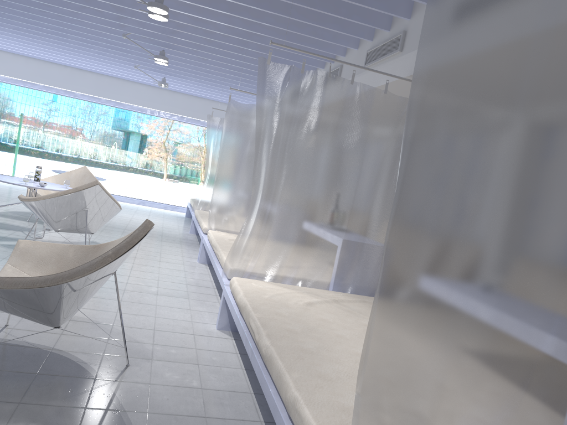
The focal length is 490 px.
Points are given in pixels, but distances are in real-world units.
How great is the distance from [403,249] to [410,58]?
2.70m

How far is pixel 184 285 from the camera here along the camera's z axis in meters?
4.37

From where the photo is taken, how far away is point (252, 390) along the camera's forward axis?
2.51 meters

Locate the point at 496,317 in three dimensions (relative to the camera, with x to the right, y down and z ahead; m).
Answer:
(0.55, 0.27, 1.28)

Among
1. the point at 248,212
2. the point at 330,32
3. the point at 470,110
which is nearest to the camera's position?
the point at 470,110

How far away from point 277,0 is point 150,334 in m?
2.87

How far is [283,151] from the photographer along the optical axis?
340 centimetres

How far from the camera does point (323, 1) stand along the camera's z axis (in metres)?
3.87

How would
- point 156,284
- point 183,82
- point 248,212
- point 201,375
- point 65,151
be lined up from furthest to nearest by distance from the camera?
point 65,151
point 183,82
point 156,284
point 248,212
point 201,375

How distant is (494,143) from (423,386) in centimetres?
65

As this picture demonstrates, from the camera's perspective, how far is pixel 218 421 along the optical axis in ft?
6.99

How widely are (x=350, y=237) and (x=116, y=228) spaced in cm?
418

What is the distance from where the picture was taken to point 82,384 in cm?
221

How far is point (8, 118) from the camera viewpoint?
36.2 feet

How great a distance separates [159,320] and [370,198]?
1715 millimetres

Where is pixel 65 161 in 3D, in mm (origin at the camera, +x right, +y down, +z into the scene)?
(-5071, -1176, 11399)

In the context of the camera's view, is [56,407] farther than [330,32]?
No

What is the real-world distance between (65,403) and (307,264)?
6.21 ft

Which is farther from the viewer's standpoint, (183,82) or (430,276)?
(183,82)

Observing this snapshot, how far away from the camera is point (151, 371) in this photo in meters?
2.50

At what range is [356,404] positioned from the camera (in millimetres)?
1204

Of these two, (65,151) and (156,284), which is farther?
(65,151)

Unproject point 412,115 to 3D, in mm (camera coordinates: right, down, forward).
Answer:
(305, -228, 1159)
